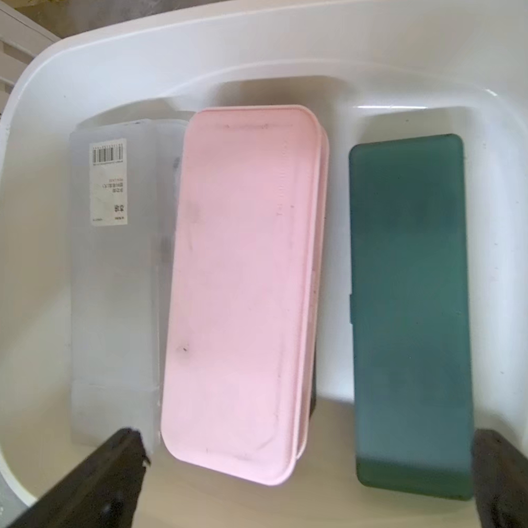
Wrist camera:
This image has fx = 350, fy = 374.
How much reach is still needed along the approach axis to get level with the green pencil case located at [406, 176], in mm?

149 mm

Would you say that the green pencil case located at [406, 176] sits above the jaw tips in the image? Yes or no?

yes

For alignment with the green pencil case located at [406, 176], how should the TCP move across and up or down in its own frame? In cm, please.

6.5 cm right; 2.7 cm up

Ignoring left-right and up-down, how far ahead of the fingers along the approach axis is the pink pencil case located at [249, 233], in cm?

13.0 cm

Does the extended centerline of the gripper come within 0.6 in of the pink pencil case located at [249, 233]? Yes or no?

no

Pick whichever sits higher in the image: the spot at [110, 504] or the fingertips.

the fingertips

